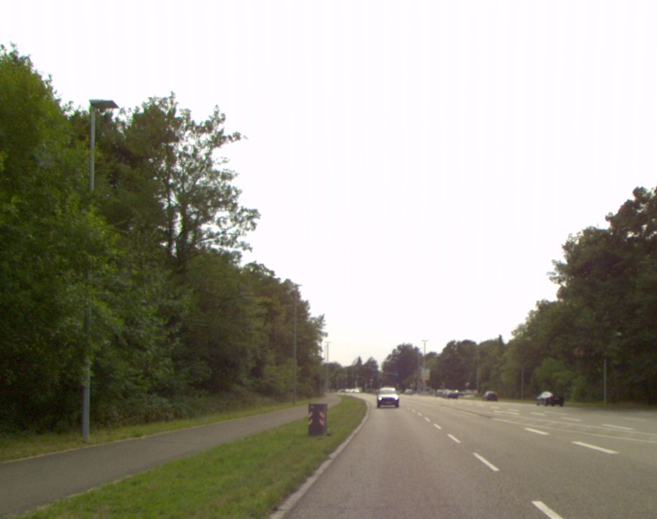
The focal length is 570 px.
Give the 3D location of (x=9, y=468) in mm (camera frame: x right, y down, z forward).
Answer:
(-5984, 3966, 10898)

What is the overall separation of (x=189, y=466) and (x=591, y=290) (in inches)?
1688

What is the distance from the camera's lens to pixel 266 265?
271 ft

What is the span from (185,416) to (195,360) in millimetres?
5639

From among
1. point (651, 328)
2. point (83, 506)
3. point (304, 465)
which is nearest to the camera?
point (83, 506)

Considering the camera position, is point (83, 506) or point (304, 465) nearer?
point (83, 506)

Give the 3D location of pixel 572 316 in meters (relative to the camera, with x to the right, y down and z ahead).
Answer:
(19.51, 4.46, 43.98)

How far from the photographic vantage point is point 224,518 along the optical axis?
681 cm

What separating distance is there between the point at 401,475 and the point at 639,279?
38496 millimetres

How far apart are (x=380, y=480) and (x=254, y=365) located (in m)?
31.5

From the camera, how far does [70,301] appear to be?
46.9ft

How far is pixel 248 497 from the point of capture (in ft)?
27.1

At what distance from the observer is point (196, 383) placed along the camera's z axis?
1155 inches

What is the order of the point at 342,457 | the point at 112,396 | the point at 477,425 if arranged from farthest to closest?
the point at 477,425 → the point at 112,396 → the point at 342,457

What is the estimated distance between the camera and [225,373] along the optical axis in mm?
35768

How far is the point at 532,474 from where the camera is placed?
10177 millimetres

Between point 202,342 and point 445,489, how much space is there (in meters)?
26.7

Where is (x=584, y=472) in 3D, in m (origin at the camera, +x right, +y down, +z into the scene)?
(5.05, 4.09, 10.17)

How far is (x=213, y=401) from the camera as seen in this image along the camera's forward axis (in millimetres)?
28158

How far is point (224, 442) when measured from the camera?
16.9m

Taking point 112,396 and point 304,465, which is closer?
point 304,465

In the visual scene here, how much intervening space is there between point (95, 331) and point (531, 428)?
1631cm
